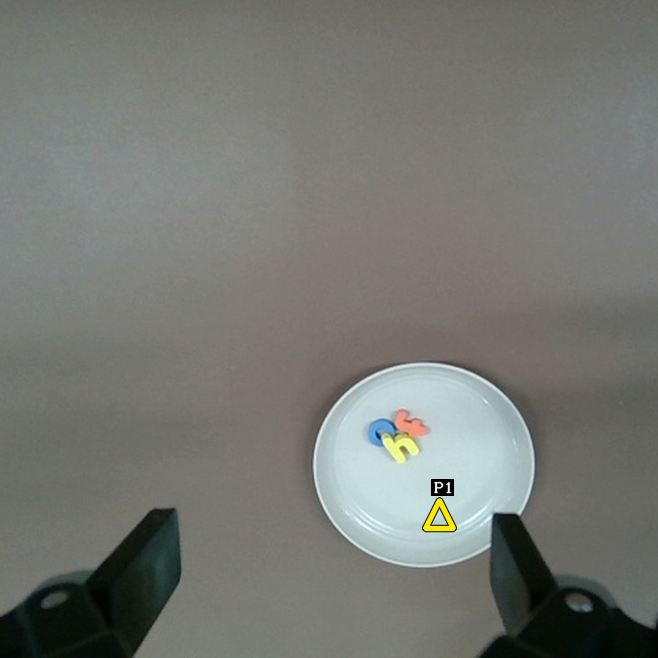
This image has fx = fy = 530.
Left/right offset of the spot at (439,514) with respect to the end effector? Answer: About 7.6 cm to the right.
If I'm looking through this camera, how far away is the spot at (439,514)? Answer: Approximately 50.8 cm.
